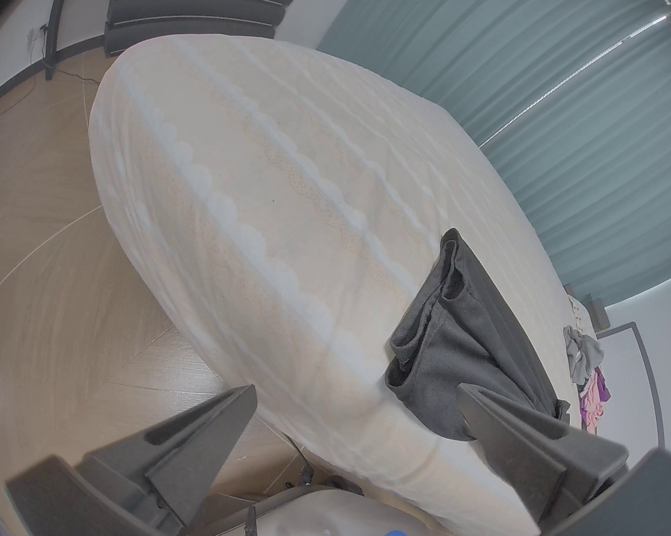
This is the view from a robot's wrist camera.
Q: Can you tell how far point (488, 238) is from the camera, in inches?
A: It's roughly 13.1 inches from the lens.
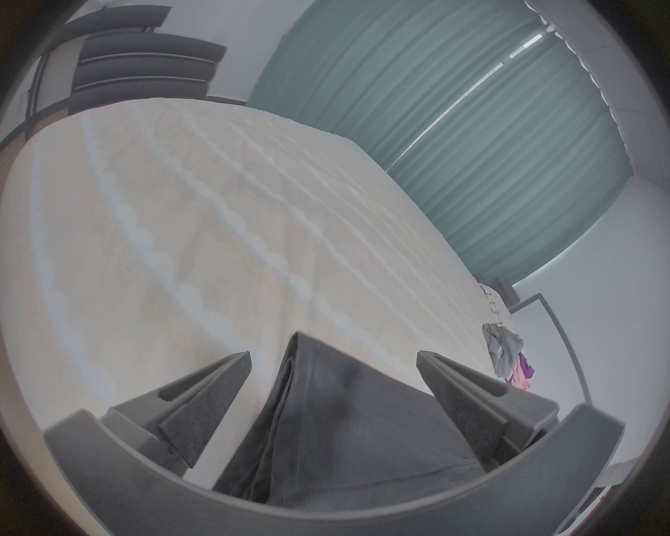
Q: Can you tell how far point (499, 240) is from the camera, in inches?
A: It's roughly 49.6 inches from the lens.
